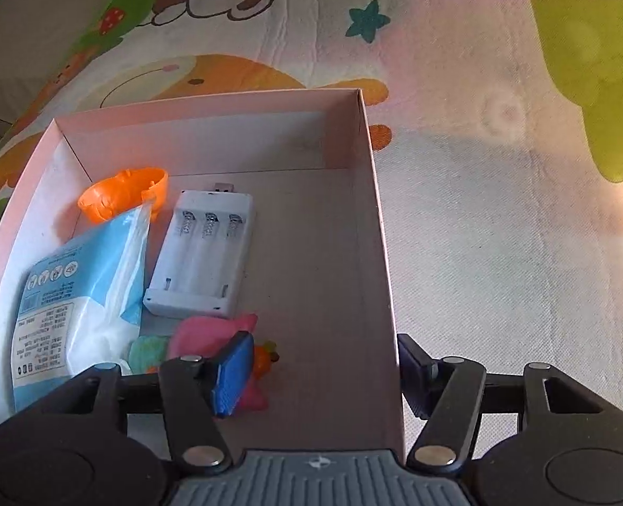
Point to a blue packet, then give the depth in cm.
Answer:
(72,297), 16.0 cm

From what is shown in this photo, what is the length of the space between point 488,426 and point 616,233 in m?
0.17

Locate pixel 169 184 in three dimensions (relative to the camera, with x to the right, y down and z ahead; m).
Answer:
(-0.093, -0.045, 0.244)

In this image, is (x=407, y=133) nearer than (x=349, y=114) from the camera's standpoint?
No

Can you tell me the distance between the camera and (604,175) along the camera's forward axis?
8.75 inches

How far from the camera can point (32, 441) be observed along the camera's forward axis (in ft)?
0.17

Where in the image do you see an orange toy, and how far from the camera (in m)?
[125, 195], 0.223 m

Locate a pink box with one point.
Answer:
(375,231)

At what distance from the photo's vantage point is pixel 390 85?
0.30 m

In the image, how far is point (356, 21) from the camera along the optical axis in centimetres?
32.0

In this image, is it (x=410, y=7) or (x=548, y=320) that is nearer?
(x=548, y=320)

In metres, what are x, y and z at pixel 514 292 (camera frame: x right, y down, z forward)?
(0.118, 0.023, 0.207)

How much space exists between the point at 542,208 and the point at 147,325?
0.25 meters

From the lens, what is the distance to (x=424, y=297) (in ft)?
0.69

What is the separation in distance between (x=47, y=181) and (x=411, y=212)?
0.23 m

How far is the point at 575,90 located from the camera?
0.748 feet

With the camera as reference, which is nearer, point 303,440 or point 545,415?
point 545,415

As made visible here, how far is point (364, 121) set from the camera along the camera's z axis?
17.8 centimetres

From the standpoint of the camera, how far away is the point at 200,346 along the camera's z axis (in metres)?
0.15

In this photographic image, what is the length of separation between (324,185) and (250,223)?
0.05 m

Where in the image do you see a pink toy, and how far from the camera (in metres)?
(209, 340), 0.151 metres

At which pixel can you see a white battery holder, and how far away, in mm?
[201, 255], 207 mm
